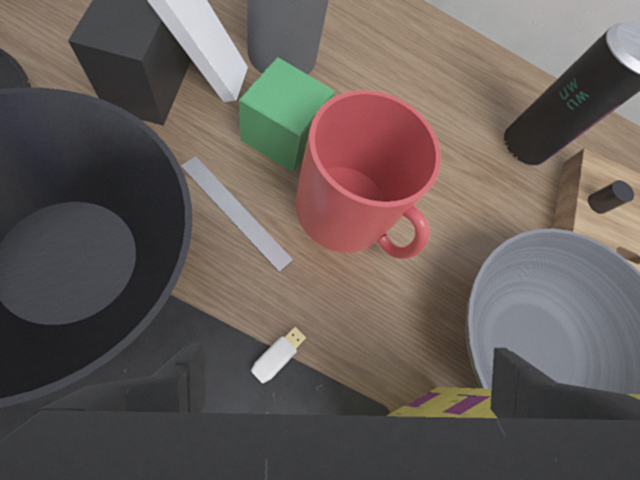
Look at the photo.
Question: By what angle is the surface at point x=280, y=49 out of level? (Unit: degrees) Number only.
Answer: 90

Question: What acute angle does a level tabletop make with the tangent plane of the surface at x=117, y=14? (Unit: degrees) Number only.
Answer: 0

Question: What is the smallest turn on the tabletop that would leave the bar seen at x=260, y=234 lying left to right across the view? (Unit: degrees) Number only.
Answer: 46

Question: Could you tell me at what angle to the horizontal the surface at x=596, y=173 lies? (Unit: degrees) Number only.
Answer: 0

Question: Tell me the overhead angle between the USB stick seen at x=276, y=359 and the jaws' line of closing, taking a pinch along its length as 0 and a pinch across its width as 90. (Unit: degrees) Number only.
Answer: 47

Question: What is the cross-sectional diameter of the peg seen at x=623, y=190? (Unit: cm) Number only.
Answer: 2.2

